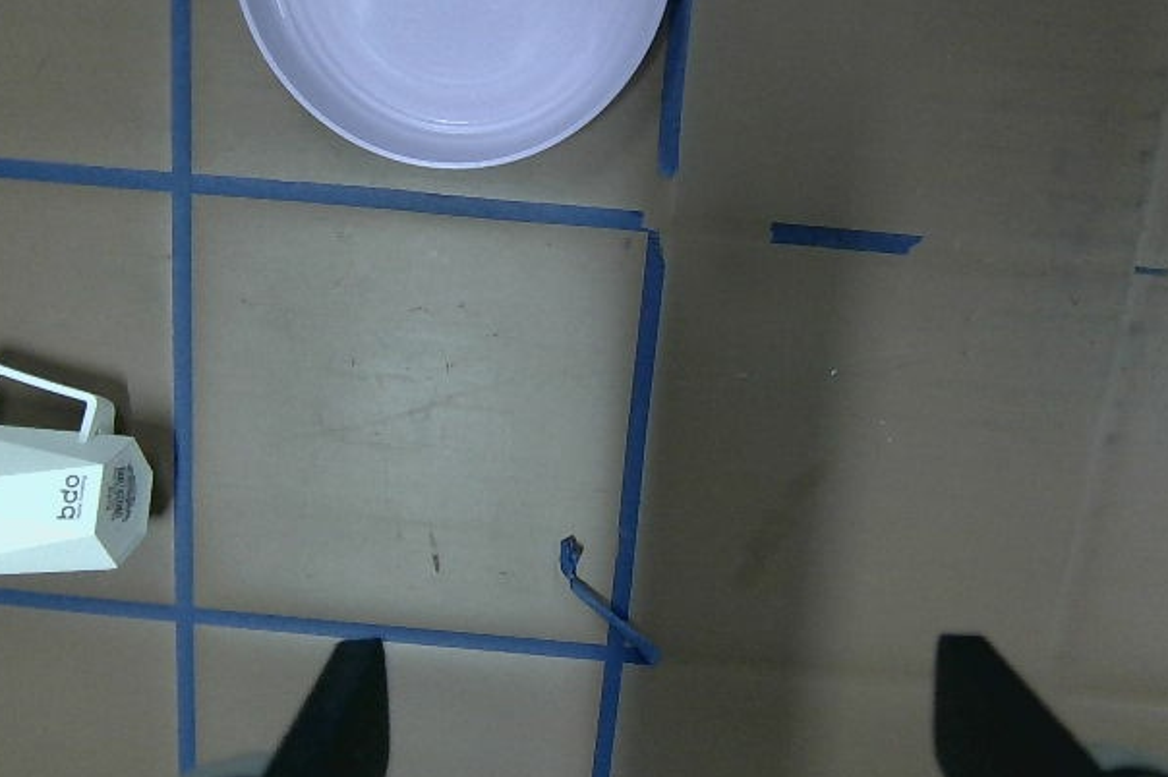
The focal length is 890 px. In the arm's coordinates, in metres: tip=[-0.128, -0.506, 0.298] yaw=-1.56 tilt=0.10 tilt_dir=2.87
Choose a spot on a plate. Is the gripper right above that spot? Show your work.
Plate: at (457, 10)
Going straight down, the gripper lands at: (638, 317)
Offset right in the picture ≈ -0.085 m
Offset up in the picture ≈ 0.149 m
Picture right, in the arm's axes = (cos(yaw), sin(yaw)) = (cos(-1.56), sin(-1.56)) = (0.011, -1.000)
Picture up, in the arm's axes = (-sin(yaw), cos(yaw)) = (1.000, 0.011)
Move = offset right × picture right + offset up × picture up = -0.085 × (0.011, -1.000) + 0.149 × (1.000, 0.011) = (0.148, 0.087) m
New position = tip + move = (-0.128, -0.506) + (0.148, 0.087) = (0.020, -0.419) m
Length of the move = √(0.148² + 0.087²) = 0.172 m
Lined up (within 0.02 m)? 0.172 ≥ 0.02, so no
